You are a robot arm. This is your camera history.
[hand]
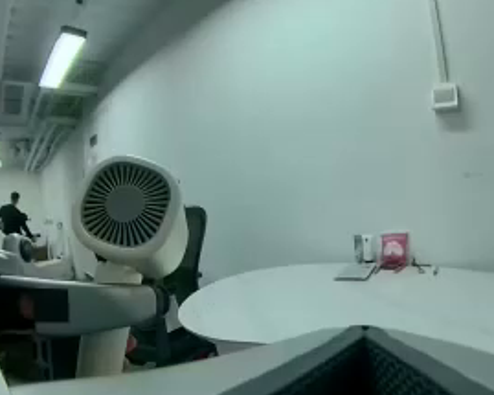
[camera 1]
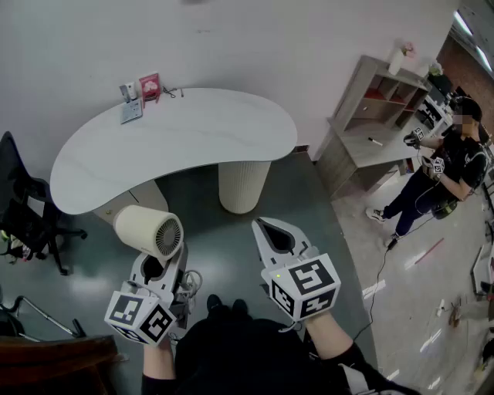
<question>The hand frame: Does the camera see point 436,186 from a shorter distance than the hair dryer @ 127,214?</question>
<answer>No.</answer>
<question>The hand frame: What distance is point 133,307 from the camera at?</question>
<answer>~18.6 cm.</answer>
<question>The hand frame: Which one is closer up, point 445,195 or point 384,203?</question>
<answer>Point 445,195.</answer>
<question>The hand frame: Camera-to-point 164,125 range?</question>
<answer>~202.4 cm.</answer>
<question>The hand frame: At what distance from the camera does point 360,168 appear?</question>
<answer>~94.9 cm.</answer>
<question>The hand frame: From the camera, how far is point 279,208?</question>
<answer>~126.1 cm.</answer>
